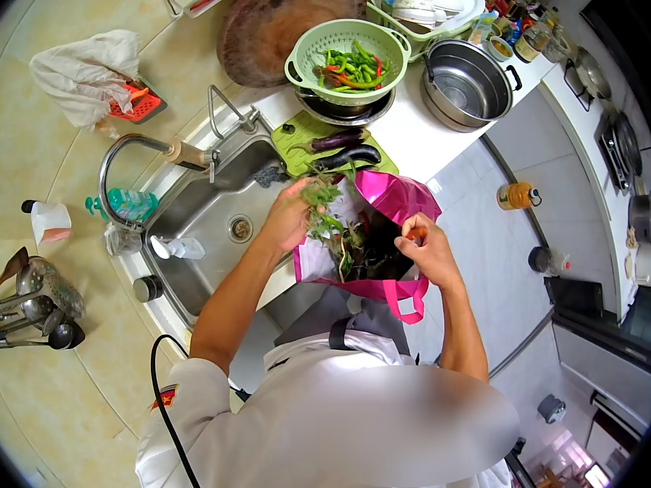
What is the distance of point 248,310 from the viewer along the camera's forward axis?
1.329 ft

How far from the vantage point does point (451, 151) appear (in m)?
0.615

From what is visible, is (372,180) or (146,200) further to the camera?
(146,200)

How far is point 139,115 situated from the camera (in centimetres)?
38.4

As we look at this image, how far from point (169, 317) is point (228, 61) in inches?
31.11

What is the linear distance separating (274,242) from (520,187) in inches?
56.65

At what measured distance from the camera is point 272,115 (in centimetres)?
65.3

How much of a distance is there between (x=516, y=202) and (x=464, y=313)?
1.276 m

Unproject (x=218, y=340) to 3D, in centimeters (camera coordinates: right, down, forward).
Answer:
(-17.0, 15.7, 35.5)

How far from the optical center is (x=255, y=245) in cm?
40.8

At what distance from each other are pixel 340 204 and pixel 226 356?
0.405 meters

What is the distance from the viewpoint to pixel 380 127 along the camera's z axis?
2.082 ft

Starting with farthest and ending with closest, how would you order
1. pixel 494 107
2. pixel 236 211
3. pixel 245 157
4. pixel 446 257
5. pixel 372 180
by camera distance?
pixel 236 211 > pixel 245 157 > pixel 494 107 > pixel 372 180 > pixel 446 257

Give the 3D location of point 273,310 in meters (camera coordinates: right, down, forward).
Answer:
(-0.315, 0.413, 1.479)

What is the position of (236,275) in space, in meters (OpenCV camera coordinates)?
(-0.151, 0.055, 0.404)

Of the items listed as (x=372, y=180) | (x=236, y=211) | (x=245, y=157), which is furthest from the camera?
(x=236, y=211)

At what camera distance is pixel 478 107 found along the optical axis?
0.614 m

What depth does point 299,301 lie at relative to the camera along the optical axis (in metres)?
1.516

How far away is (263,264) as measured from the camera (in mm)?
415

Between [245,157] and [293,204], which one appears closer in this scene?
[293,204]

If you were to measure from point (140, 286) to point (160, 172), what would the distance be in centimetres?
37.4

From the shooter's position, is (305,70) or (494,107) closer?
(305,70)

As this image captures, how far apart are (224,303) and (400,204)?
35.0 cm
